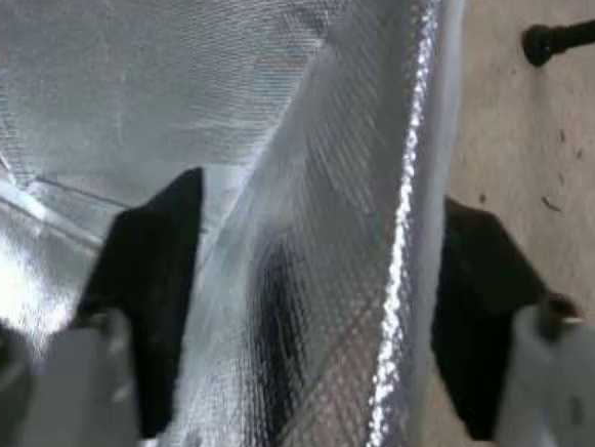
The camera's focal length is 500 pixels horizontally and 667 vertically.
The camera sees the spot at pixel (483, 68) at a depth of 16.4 inches.
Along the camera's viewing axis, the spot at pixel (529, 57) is 17.2 inches out.
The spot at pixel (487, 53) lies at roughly 16.6 inches from the camera.
